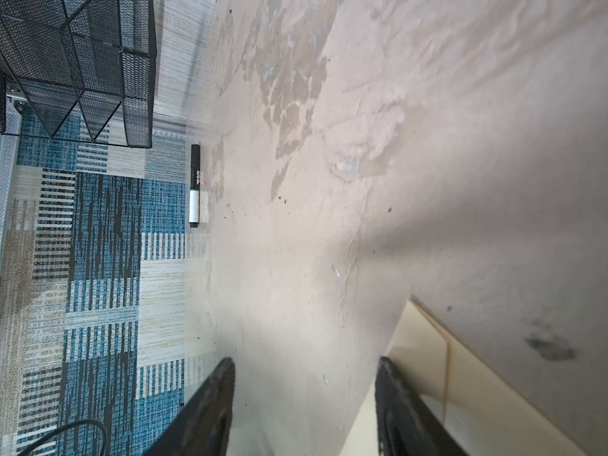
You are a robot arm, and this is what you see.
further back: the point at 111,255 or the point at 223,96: The point at 111,255
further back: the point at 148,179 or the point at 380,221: The point at 148,179
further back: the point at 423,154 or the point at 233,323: The point at 233,323
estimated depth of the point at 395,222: 9.8 cm
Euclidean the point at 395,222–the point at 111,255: 78.4 cm
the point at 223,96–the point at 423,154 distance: 31.9 cm
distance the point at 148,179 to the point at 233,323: 62.5 cm
